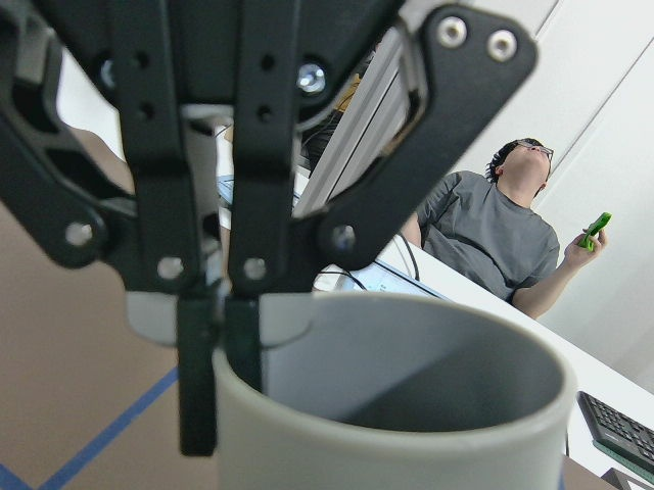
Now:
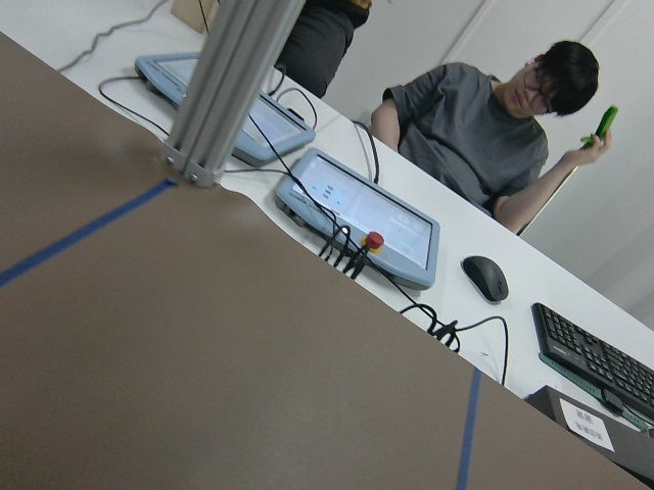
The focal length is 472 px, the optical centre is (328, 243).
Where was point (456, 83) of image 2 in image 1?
[469, 186]
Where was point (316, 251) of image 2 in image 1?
hidden
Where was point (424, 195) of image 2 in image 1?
[459, 290]
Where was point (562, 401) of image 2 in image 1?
[631, 483]
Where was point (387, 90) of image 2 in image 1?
hidden
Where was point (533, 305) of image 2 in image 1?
[578, 394]
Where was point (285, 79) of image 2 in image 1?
hidden
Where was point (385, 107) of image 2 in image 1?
hidden
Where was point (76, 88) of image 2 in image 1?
hidden
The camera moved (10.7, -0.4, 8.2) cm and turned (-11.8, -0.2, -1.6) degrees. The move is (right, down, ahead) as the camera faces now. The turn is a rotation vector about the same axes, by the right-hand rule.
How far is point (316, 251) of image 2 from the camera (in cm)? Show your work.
Same point in image 1: hidden, so can't triangulate
Estimated depth ~ 72.2 cm
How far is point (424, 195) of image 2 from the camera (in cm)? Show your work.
Same point in image 1: (459, 290)
Lens distortion: small
With the camera's turn undone = (459, 290) rotated by (11.8, 0.2, 1.6) degrees = (461, 196)
Shift in x = 461 - 424 = 37 px
Pixels from centre = 461 - 328 = 133 px
Depth = (focal length * move right - pixels from centre * move ahead) / shift = (472 * 10.7 - 133 * 8.2) / 37 = (5050.4 - 1090.6) / 37 = 3959.8 / 37 = 107.0 cm
